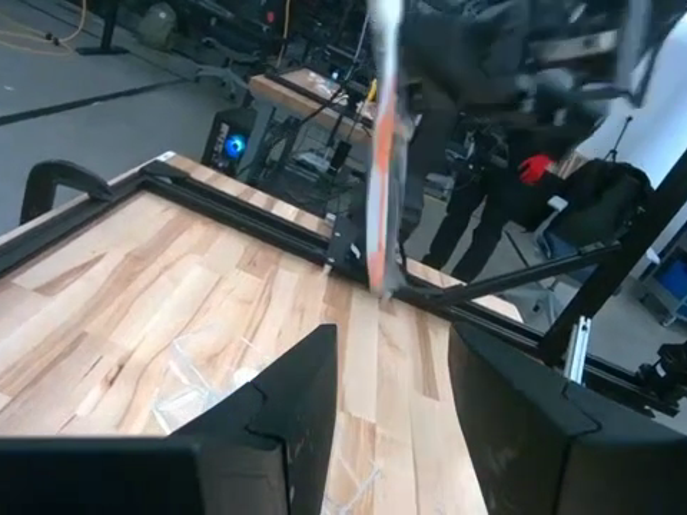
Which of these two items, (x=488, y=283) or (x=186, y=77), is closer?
(x=488, y=283)

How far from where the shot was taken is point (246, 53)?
166.55 inches

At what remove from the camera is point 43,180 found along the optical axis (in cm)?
59.0

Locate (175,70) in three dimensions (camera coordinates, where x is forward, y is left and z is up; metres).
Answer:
(4.467, 1.602, 1.783)

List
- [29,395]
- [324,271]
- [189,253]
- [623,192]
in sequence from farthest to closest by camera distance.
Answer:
[623,192] > [324,271] > [189,253] > [29,395]

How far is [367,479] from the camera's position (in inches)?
16.93

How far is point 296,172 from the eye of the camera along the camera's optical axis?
2894mm

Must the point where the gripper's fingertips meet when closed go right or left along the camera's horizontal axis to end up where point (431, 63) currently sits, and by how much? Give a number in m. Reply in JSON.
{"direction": "right", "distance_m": 0.038}

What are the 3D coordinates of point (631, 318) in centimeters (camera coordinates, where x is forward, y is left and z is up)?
(395.9, -252.7, -53.3)

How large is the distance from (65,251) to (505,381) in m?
0.563

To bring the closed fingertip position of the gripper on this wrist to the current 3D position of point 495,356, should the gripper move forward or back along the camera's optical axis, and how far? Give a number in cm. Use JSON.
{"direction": "back", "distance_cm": 2.6}

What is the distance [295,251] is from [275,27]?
3.939 m

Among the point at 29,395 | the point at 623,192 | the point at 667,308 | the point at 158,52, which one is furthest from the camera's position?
the point at 158,52

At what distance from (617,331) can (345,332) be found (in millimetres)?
3672

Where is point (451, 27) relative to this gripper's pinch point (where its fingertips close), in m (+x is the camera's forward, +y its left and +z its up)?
(0.156, -0.049, 0.152)

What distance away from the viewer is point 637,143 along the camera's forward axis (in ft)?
12.417

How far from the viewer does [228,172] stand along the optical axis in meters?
2.495

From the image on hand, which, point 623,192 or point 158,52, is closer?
point 623,192

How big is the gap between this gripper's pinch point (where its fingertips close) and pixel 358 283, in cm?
64.3

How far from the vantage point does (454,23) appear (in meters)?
0.264

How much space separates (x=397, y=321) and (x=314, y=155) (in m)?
2.778

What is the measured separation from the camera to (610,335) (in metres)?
3.407

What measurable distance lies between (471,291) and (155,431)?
0.527 metres

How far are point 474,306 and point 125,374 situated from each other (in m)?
0.568

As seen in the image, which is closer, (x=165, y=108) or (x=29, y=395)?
(x=29, y=395)

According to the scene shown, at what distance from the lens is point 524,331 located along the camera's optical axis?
81.8 centimetres

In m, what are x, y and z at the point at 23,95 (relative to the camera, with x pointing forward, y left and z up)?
(2.750, 1.871, 0.951)
